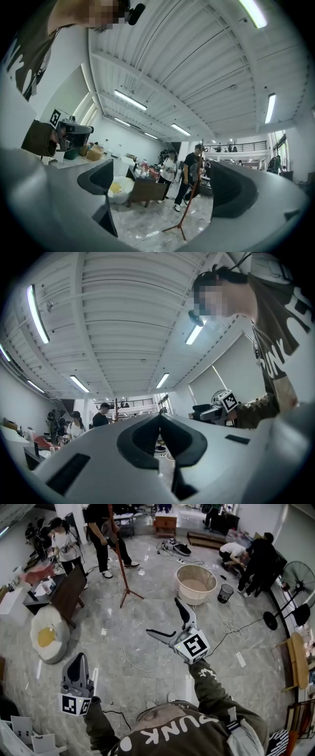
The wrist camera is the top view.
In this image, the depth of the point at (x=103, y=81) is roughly 2.11m.
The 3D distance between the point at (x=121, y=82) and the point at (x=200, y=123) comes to 3.09m.
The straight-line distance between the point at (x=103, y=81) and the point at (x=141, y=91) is 1.55m.
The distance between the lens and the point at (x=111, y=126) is 5.06m.
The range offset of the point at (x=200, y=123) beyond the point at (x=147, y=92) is 0.33m.
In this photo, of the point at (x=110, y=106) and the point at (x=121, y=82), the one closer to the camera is the point at (x=121, y=82).
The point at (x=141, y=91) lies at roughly 2.22m from the camera.
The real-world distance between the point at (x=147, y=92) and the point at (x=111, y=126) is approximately 4.45m.
